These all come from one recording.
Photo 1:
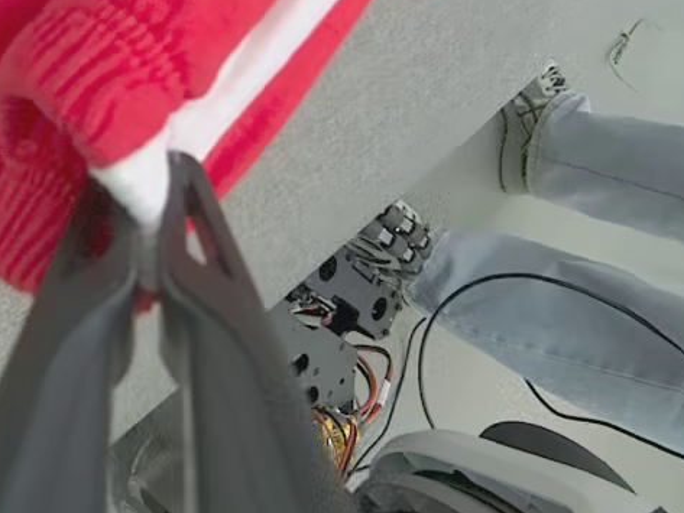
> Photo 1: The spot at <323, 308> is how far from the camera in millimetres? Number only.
795
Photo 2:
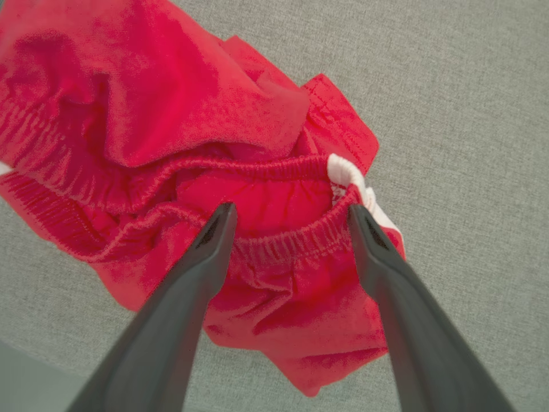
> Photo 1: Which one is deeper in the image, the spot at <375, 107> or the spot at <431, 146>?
spot at <431, 146>
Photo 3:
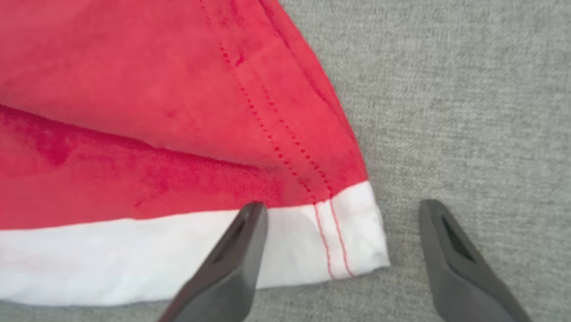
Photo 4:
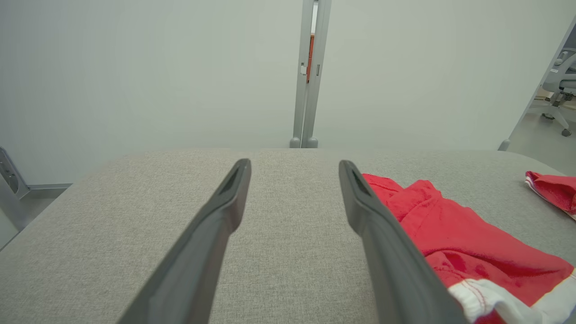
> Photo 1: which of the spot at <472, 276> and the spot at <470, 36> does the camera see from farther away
spot at <472, 276>
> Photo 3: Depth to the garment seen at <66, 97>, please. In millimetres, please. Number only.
135
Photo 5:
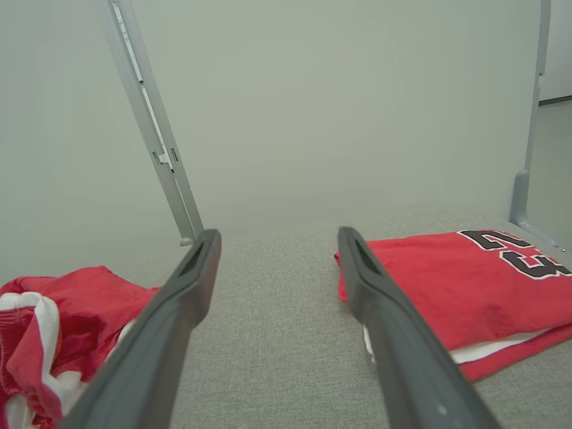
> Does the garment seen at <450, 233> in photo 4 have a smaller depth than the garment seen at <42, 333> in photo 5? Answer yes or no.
No
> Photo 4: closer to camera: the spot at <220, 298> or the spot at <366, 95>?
spot at <220, 298>
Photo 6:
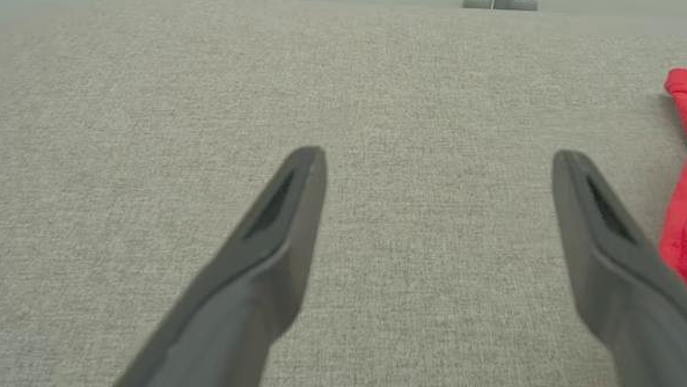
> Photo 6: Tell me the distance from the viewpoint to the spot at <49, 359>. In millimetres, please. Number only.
232
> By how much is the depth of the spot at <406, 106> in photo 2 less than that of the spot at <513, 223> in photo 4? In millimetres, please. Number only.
145
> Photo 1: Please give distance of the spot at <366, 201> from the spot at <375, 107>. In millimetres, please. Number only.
52
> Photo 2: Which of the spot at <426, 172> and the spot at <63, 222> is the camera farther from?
spot at <426, 172>
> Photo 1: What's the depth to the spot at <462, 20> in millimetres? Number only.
374
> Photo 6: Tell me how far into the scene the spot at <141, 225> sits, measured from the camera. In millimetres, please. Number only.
275
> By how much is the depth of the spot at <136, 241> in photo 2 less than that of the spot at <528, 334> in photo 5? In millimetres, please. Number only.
110
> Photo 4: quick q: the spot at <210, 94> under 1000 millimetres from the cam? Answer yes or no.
Yes
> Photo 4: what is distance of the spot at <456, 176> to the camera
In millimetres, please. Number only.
418
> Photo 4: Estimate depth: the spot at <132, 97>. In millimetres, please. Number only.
676
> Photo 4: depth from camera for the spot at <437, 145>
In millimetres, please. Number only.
938
